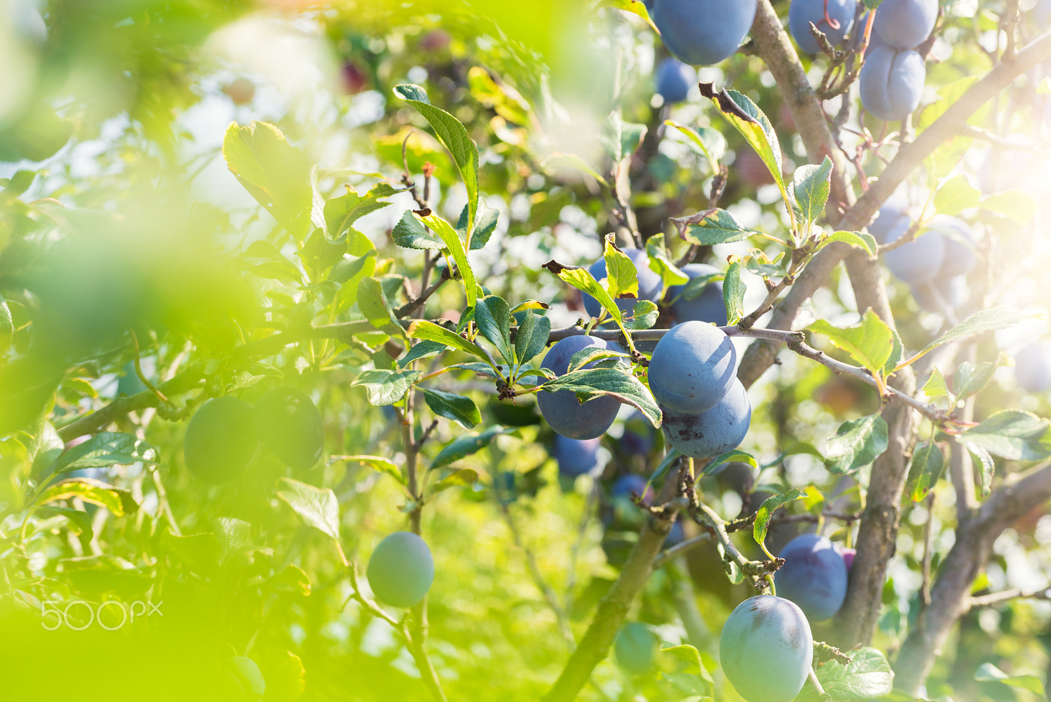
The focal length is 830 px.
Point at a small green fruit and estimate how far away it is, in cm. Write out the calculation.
Position in the image: (221, 440)
Opposite edges: (205, 482), (236, 398)
Size in pixels = √((236 − 205)² + (482 − 398)²) = 90 px
Physical size ≈ 3.9 cm
Distance from the camera = focal length × physical size ÷ size in pixels = 830 × 3.9 ÷ 90 = 36.0 cm
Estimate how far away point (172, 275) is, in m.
0.198
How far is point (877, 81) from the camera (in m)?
0.460
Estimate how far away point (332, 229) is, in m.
0.352
